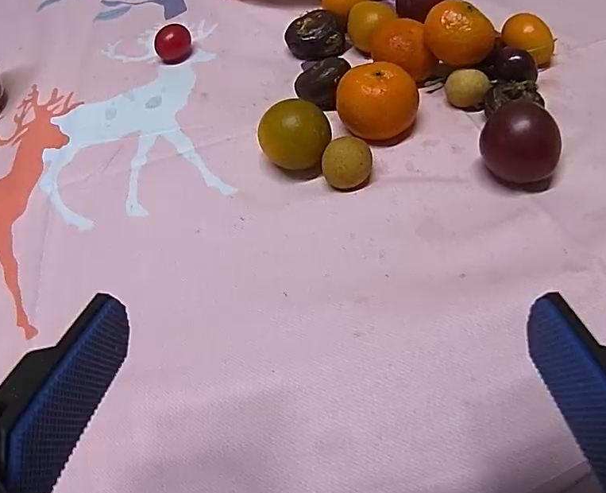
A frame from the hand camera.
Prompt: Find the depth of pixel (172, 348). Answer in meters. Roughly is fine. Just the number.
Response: 0.20

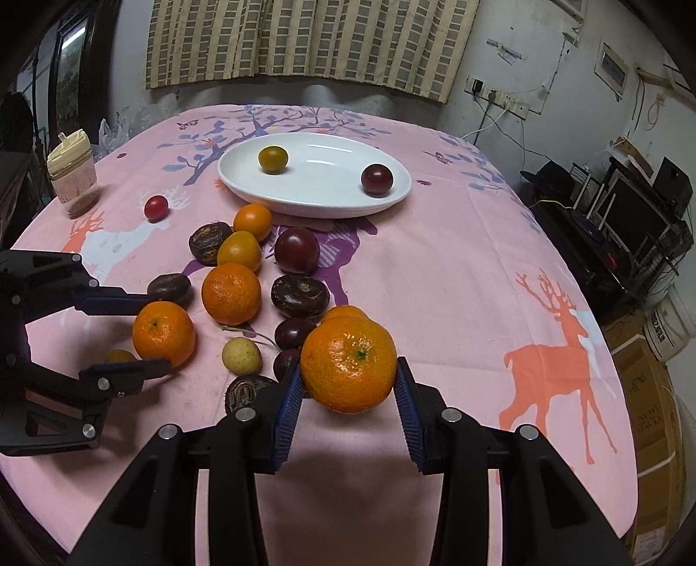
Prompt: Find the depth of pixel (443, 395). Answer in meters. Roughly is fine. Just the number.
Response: 0.17

